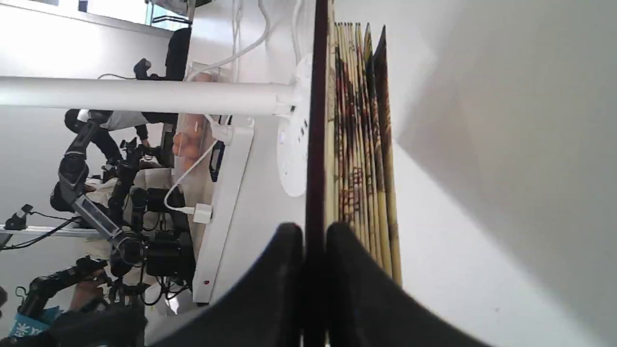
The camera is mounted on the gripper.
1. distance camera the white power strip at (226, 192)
about 799 millimeters
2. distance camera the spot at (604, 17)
about 179 millimeters
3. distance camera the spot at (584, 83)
about 184 millimeters
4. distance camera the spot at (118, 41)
about 3405 millimeters
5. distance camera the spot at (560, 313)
about 185 millimeters
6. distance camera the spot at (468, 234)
about 241 millimeters
